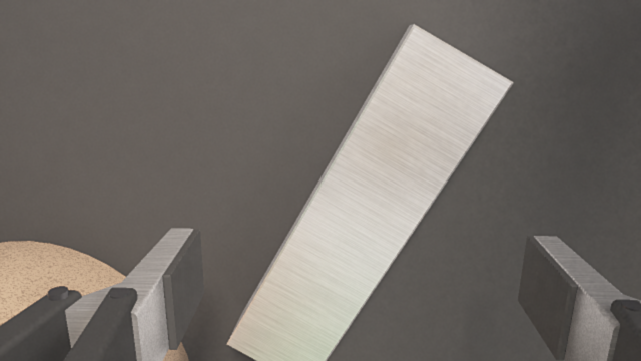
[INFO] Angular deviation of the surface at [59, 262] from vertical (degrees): 17°
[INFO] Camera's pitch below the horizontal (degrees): 72°
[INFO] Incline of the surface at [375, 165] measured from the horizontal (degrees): 0°
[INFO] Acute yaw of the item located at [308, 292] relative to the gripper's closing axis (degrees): 62°
